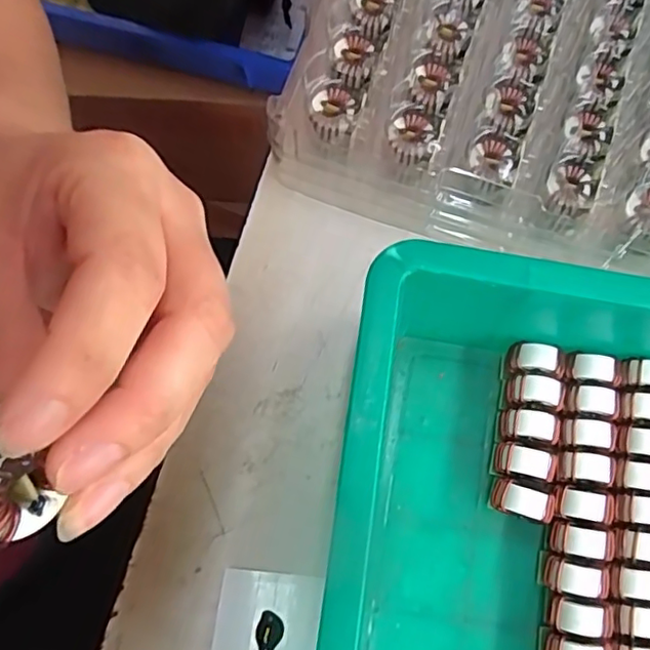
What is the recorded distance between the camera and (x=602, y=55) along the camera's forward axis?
11.87 inches

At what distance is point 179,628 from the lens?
26.5 centimetres

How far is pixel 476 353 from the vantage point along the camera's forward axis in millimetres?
285

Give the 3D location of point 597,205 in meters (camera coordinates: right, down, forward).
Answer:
(0.133, -0.058, 0.277)

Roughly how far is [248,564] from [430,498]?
86 millimetres

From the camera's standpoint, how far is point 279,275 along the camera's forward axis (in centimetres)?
31.1

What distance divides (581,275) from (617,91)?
5.41 inches

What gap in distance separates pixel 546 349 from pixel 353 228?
11.9 centimetres

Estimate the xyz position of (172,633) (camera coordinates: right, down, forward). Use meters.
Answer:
(-0.063, 0.133, 0.265)

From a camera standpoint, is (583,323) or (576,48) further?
(576,48)

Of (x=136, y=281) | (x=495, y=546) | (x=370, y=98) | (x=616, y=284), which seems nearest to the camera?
(x=136, y=281)

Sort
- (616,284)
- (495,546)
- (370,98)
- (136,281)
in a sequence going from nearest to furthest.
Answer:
1. (136,281)
2. (616,284)
3. (495,546)
4. (370,98)

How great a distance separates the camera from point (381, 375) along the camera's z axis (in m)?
0.211

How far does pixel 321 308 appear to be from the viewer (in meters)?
0.306

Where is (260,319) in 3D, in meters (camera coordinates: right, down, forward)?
(-0.029, -0.002, 0.303)

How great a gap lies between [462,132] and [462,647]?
238 mm

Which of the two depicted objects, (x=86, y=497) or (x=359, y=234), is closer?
(x=86, y=497)

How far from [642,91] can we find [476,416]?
0.617ft

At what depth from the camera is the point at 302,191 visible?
318 millimetres

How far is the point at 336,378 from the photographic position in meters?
0.292

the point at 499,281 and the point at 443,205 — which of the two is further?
the point at 443,205

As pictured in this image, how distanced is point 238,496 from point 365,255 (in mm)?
133

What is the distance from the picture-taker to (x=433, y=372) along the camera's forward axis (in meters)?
0.287
